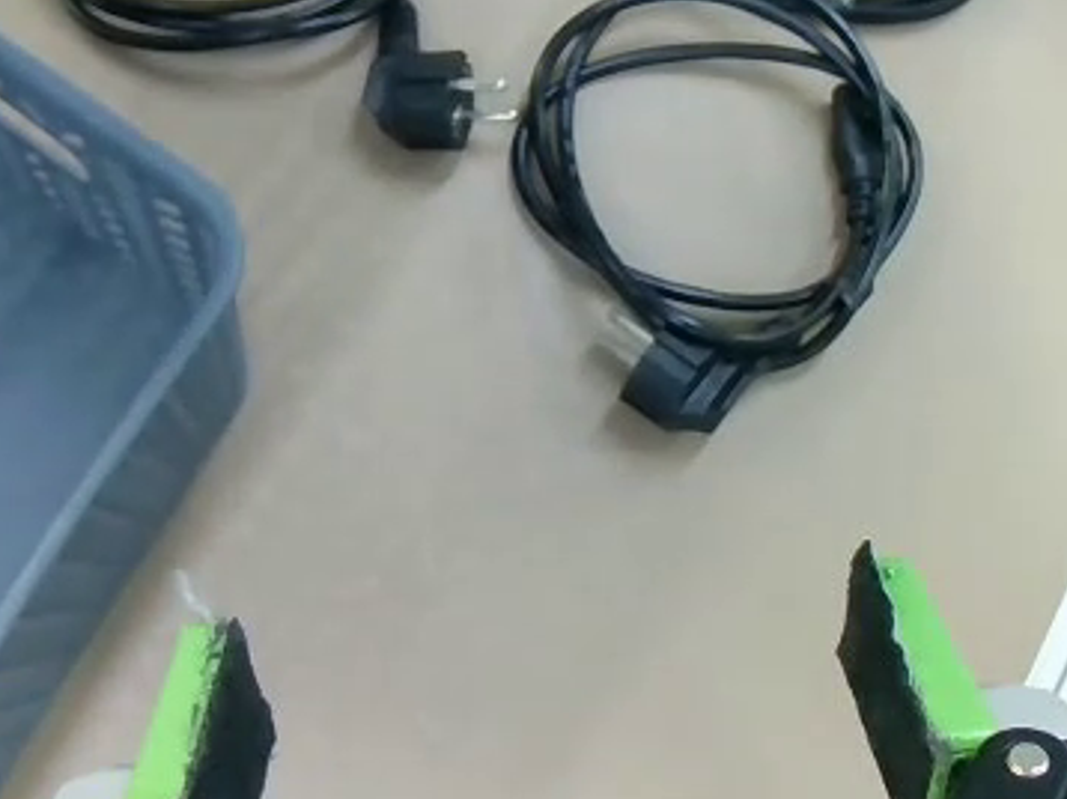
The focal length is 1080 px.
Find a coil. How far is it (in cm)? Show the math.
Location: (725, 192)
Edge pixels: (594, 6), (855, 317)
Size in the image = √((855 − 594)² + (317 − 6)²) = 406 px
Actual size ≈ 15.8 cm
Distance from the camera = focal length × actual size / size in the image = 1080 × 15.8 / 406 = 42.0 cm
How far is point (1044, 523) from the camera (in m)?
0.409
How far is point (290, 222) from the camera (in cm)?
38.5
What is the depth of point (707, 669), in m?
0.372
